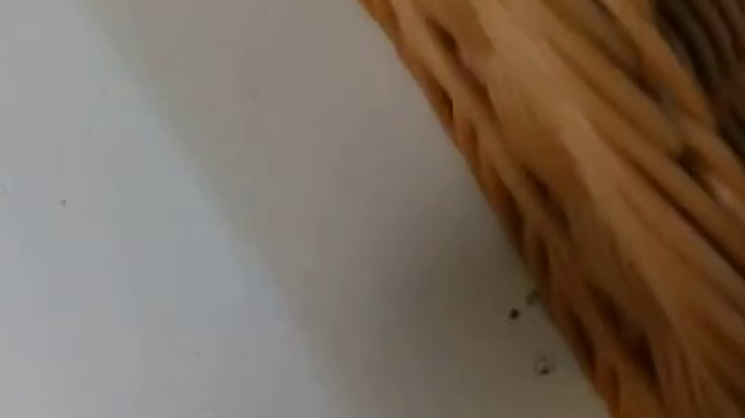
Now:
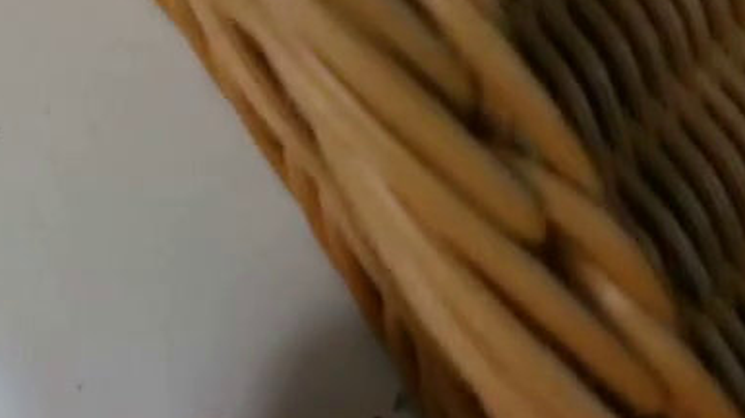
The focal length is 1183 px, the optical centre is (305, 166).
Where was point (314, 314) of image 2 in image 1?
[460, 235]
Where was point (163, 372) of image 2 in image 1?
[354, 272]
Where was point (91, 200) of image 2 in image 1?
[304, 144]
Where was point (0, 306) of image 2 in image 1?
[245, 218]
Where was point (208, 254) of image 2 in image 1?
[384, 187]
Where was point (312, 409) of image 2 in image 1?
[459, 306]
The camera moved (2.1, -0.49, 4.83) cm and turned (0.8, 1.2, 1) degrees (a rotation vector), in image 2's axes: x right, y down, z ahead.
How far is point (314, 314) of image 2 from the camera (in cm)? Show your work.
In image 1: (460, 235)
Lens distortion: small
With the camera's turn undone = (460, 235) rotated by (-0.8, -1.2, -1) degrees = (436, 249)
Disparity in x = 436 - 314 = 122 px
Pixels from centre = 436 - 305 = 131 px
Depth = (focal length × move right - pixels from centre × move ahead) / disparity = (1183 × 2.1 - 131 × 4.83) / 122 = (2484.3 - 632.73) / 122 = 1851.57 / 122 = 15.2 cm
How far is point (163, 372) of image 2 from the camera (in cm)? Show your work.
In image 1: (354, 272)
Lens distortion: small
With the camera's turn undone = (354, 272) rotated by (-0.8, -1.2, -1) degrees = (331, 288)
Disparity in x = 331 - 163 = 168 px
Pixels from centre = 331 - 305 = 26 px
Depth = (focal length × move right - pixels from centre × move ahead) / disparity = (1183 × 2.1 - 26 × 4.83) / 168 = (2484.3 - 125.58) / 168 = 2358.72 / 168 = 14.0 cm
